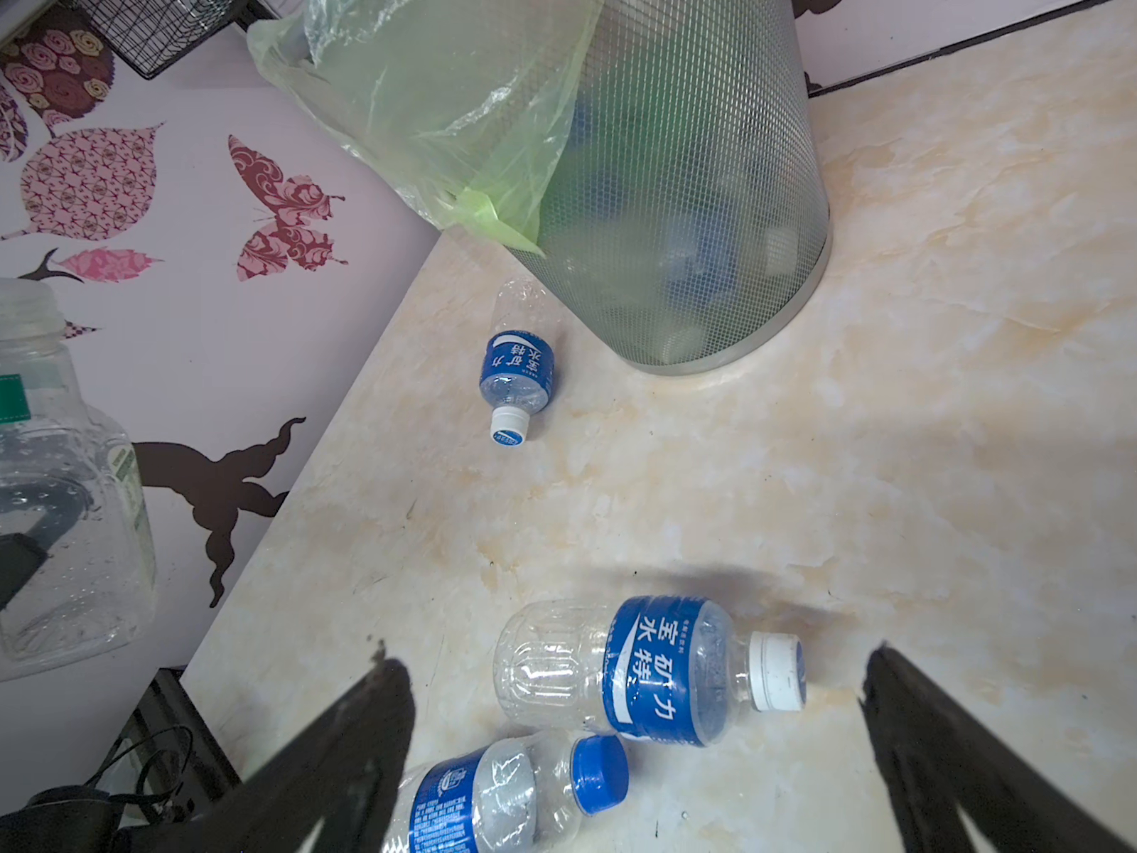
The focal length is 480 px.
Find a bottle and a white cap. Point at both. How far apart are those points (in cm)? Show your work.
Bottle: at (649, 670), depth ≈ 22.1 cm
White cap: at (777, 650), depth ≈ 21.9 cm
Offset across the image ≈ 6.0 cm
Depth offset = 22.1 − 21.9 = 0.2 cm
Distance = √(offset across the image² + depth offset²) = √(6.0² + 0.2²) = 6.0 cm
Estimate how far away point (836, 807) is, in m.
0.214
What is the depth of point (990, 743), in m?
0.067
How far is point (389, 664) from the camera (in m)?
0.092
